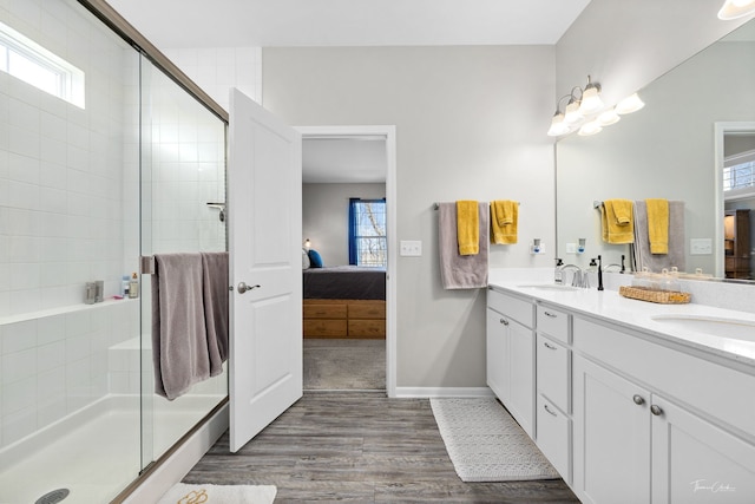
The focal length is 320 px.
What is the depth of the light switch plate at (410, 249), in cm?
241.4
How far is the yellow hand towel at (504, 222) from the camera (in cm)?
236.3
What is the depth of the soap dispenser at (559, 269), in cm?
226.0
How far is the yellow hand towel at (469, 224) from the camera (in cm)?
233.0
